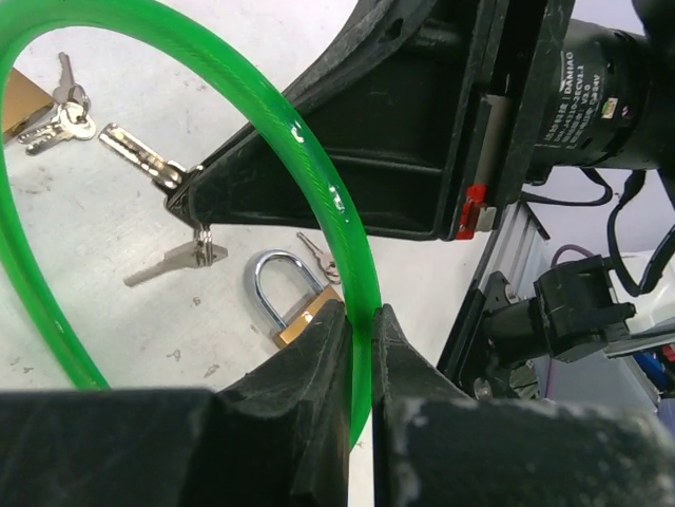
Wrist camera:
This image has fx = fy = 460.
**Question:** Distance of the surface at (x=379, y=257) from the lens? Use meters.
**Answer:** 0.436 meters

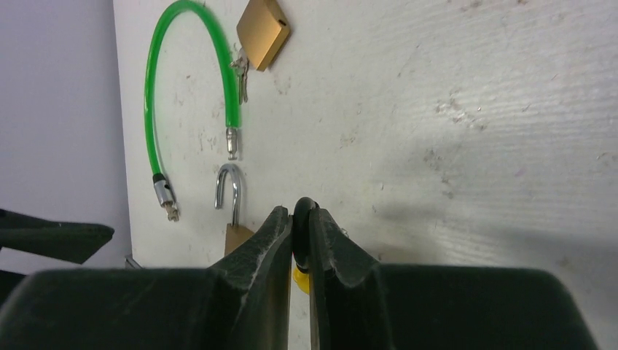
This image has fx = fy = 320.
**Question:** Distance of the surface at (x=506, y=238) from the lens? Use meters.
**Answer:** 0.150 meters

